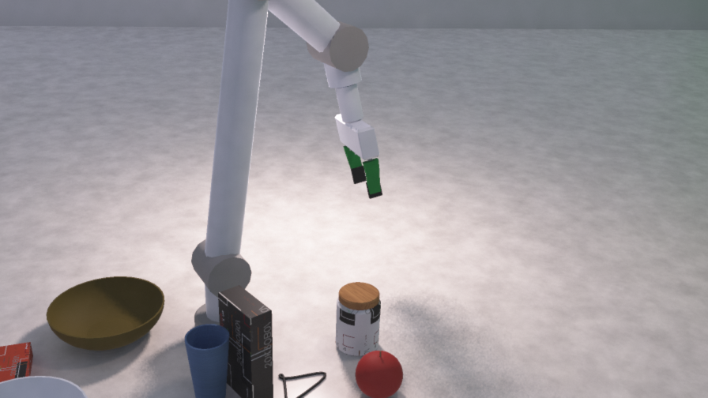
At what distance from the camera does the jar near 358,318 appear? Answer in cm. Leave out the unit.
114.6

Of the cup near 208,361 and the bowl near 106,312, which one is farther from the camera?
bowl

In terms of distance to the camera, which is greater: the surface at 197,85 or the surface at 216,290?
surface at 197,85

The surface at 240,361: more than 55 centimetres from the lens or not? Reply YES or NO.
YES

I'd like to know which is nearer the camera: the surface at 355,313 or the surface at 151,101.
surface at 355,313

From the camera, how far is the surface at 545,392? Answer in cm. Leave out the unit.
111.7

